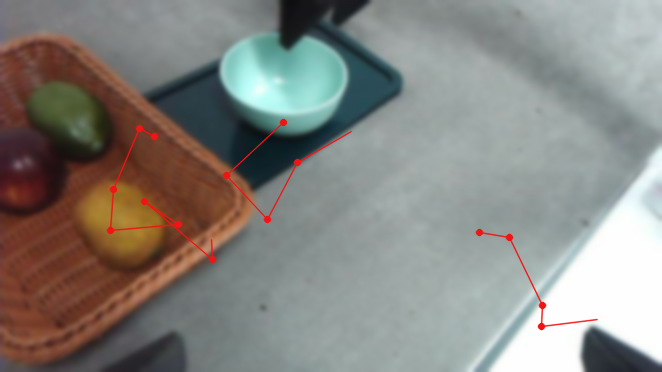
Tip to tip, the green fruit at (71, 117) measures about 3.0 inches.
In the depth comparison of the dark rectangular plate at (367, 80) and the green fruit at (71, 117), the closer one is the green fruit.
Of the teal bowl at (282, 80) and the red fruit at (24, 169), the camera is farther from the teal bowl.
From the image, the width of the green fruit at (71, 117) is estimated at 1.9 inches.
